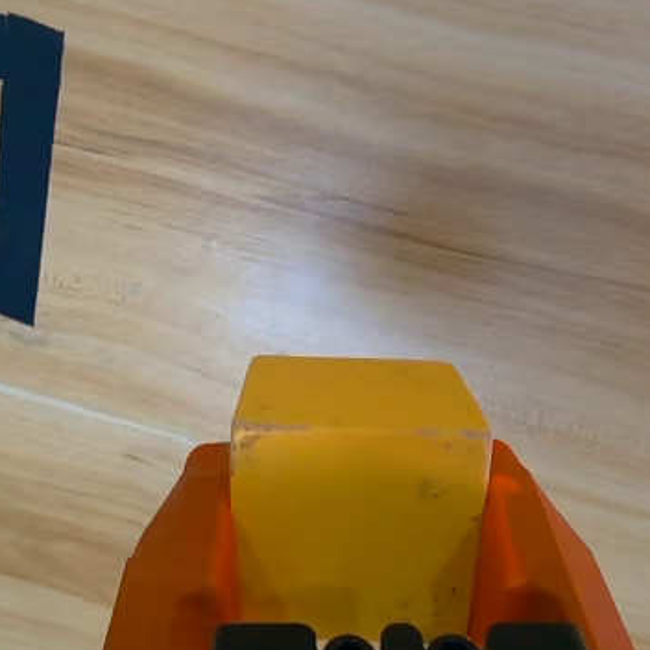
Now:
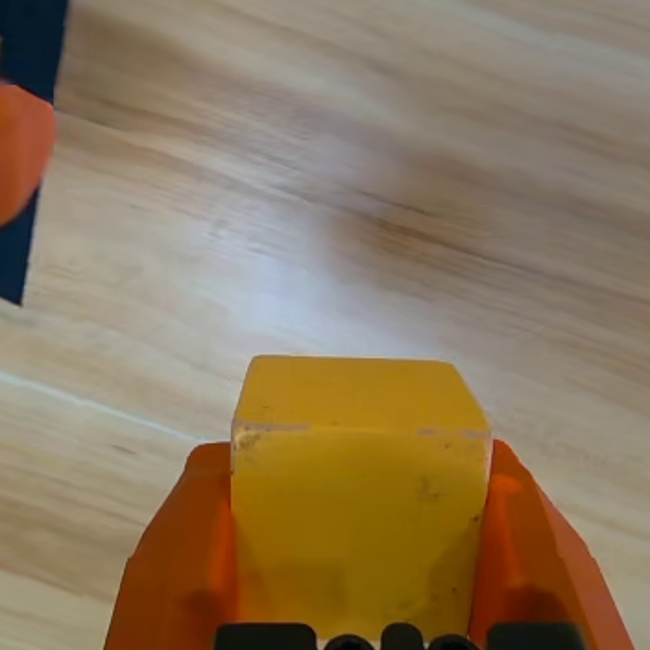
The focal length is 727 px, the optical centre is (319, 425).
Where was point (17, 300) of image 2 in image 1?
[29, 320]
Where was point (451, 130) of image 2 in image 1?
[419, 133]
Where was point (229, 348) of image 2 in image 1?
[230, 355]
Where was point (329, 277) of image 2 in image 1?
[316, 280]
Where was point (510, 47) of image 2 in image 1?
[467, 52]
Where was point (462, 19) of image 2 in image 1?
[420, 30]
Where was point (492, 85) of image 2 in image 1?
[453, 89]
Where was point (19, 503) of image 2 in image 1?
[39, 515]
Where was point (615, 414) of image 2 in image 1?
[601, 395]
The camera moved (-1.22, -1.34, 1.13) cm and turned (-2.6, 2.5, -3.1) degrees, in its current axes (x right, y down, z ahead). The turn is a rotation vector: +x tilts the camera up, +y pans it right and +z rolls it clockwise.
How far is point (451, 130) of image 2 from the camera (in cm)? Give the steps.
In image 1: (419, 133)
Lens distortion: small
With the camera's turn undone = (419, 133) rotated by (2.6, -2.5, 3.1) degrees = (405, 101)
Shift in x = 405 - 451 = -46 px
Pixels from centre = 405 - 319 = 86 px
Depth = (focal length · move right - pixels from centre · move ahead) / shift = (727 · (-1.22) - 86 · 1.13) / (-46) = (-886.94 - 97.18) / (-46) = -984.12 / (-46) = 21.4 cm
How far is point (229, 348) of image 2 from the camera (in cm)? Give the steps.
In image 1: (230, 355)
Lens distortion: small
With the camera's turn undone = (230, 355) rotated by (2.6, -2.5, 3.1) degrees = (202, 315)
Shift in y = 315 - 348 = -33 px
Pixels from centre = 315 - 425 = -110 px
Depth = (focal length · move down - pixels from centre · move ahead) / shift = (727 · (-1.34) - (-110) · 1.13) / (-33) = (-974.18 - (-124.3)) / (-33) = -849.88 / (-33) = 25.8 cm
